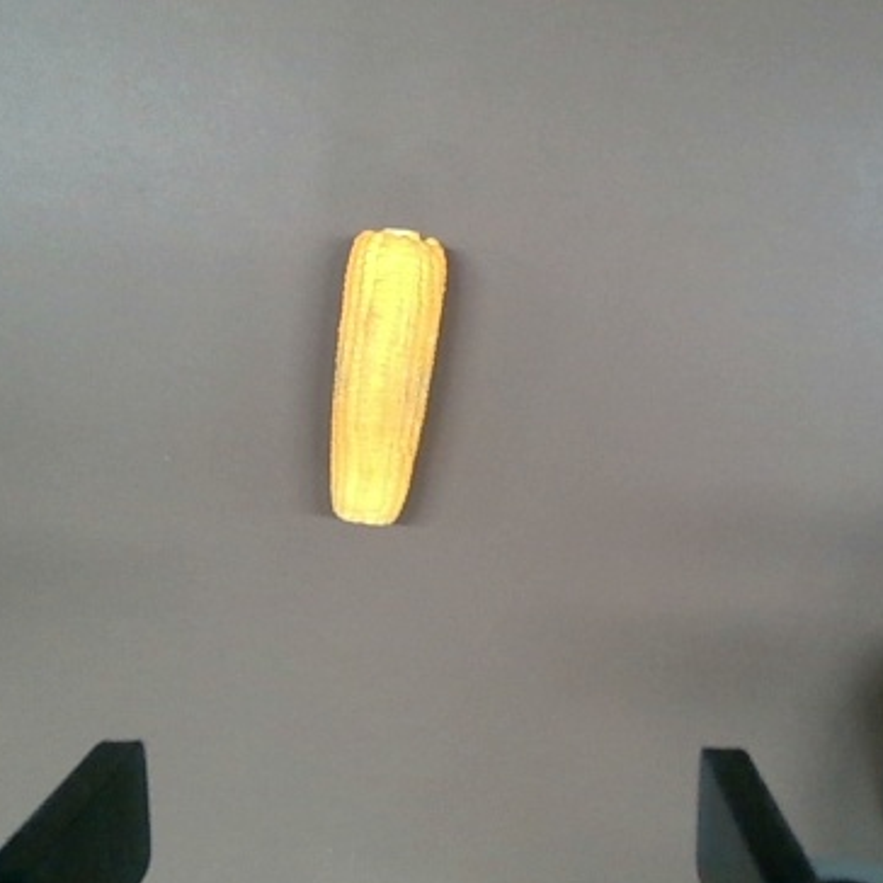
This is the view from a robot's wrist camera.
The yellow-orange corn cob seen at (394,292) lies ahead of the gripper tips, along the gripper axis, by 31.7 cm.
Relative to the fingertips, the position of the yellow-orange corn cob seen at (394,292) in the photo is higher.
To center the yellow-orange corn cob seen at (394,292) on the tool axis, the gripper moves 3.6 cm left and 9.1 cm up.
